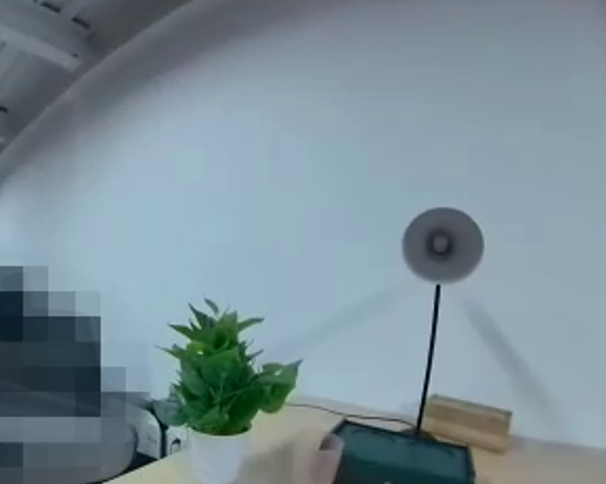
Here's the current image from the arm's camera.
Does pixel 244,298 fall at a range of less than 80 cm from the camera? no
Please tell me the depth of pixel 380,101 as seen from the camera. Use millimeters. 1087 mm
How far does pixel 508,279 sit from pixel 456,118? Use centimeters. 49.5 cm
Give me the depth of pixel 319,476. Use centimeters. 36.0 cm
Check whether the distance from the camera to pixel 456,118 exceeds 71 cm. yes
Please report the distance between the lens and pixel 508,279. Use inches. 32.1 in
